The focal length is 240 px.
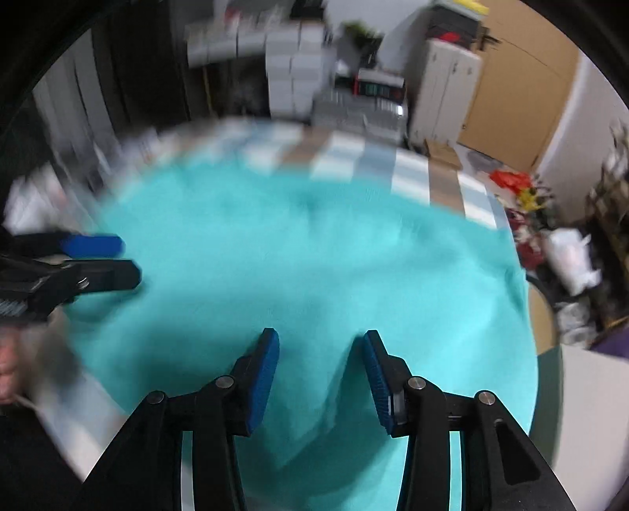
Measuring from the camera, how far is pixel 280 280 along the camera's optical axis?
0.156 m

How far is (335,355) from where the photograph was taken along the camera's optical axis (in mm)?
127

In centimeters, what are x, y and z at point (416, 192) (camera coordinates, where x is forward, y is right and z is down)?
(32.3, 14.2, -11.6)

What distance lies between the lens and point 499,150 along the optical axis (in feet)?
4.060

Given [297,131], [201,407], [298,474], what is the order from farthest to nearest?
[297,131] → [298,474] → [201,407]

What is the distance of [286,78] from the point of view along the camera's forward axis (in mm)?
991

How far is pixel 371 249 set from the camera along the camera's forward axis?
0.174 m

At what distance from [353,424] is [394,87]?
1.146m

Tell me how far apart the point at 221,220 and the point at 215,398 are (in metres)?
0.152

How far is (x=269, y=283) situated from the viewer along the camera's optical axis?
15.4 centimetres

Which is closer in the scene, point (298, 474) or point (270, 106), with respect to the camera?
point (298, 474)

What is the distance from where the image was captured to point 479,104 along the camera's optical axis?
3.447 ft

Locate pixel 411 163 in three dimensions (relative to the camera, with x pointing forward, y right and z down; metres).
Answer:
(0.373, 0.161, -0.190)

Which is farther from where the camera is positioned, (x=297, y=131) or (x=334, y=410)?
(x=297, y=131)

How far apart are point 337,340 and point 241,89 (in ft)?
5.270

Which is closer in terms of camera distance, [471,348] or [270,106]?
[471,348]

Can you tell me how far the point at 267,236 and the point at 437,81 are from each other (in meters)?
1.223

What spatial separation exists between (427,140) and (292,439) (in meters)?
1.297

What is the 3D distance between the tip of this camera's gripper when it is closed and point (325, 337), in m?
0.004

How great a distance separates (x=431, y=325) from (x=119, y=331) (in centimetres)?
20.9

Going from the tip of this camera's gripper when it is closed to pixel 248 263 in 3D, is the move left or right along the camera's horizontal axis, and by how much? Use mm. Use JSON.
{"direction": "left", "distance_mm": 50}

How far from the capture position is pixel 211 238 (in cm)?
17.4

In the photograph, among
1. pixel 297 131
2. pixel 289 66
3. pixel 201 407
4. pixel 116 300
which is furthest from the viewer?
pixel 289 66

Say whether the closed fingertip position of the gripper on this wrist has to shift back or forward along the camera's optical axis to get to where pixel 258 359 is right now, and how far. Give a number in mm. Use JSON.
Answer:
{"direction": "back", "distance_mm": 37}

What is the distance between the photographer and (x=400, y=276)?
16.1 cm

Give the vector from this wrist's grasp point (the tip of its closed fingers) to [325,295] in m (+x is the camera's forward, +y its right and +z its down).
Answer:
(0.020, 0.003, -0.022)

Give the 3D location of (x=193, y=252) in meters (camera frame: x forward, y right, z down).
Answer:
(0.166, -0.095, -0.015)
